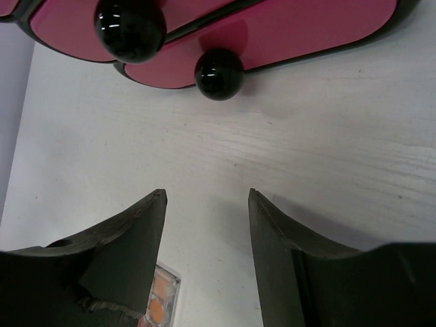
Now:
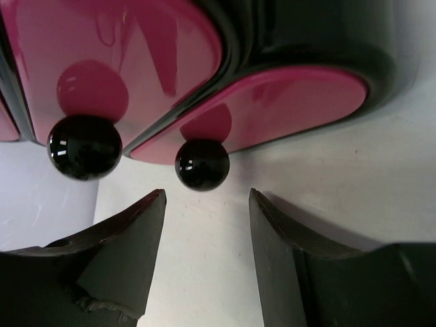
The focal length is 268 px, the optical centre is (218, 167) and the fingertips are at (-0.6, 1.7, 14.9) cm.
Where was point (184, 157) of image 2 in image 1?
[207, 65]
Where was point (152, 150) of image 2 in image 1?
[154, 63]
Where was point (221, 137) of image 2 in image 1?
[239, 50]
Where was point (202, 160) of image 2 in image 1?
[223, 70]
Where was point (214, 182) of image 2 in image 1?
[224, 94]
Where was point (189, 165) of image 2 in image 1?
[212, 73]
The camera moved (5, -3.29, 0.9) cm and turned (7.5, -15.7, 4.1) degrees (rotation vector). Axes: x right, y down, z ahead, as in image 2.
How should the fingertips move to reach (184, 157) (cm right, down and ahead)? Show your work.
Match in image 1: (207, 65)
Lens distortion: small
Corrected for the turn = (207, 65) rotated by (-7.5, 15.7, -4.1) degrees = (275, 100)
Shift in x = 275 - 184 = 91 px
Pixels from centre = 275 - 218 = 57 px
Depth = (focal length * move right - pixels from centre * move ahead) / shift = (268 * 5 - 57 * 0.9) / 91 = (1340 - 51.3) / 91 = 1288.7 / 91 = 14.2 cm
Right of the camera = (x - centre x) * depth / focal length = (184 - 218) * 14.2 / 268 = -1.8 cm
Down from the camera = (y - centre y) * depth / focal length = (157 - 167) * 14.2 / 268 = -0.5 cm
Offset = (right, down, depth) - fingertips = (-1.8, -0.5, 14.2) - (-0.6, 1.7, 14.9) = (-1.2, -2.2, -0.7) cm
Would closing now pinch that exact spot? no
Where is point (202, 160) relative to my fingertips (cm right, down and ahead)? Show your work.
Match in image 1: (223, 70)
Lens distortion: small
Corrected for the turn = (223, 70) rotated by (-7.5, 15.7, -4.1) degrees = (291, 103)
Shift in x = 291 - 202 = 89 px
Pixels from centre = 291 - 218 = 73 px
Depth = (focal length * move right - pixels from centre * move ahead) / shift = (268 * 5 - 73 * 0.9) / 89 = (1340 - 65.7) / 89 = 1274.3 / 89 = 14.3 cm
Right of the camera = (x - centre x) * depth / focal length = (202 - 218) * 14.3 / 268 = -0.9 cm
Down from the camera = (y - centre y) * depth / focal length = (160 - 167) * 14.3 / 268 = -0.4 cm
Offset = (right, down, depth) - fingertips = (-0.9, -0.4, 14.3) - (-0.6, 1.7, 14.9) = (-0.3, -2.1, -0.6) cm
Would closing now pinch that exact spot? maybe
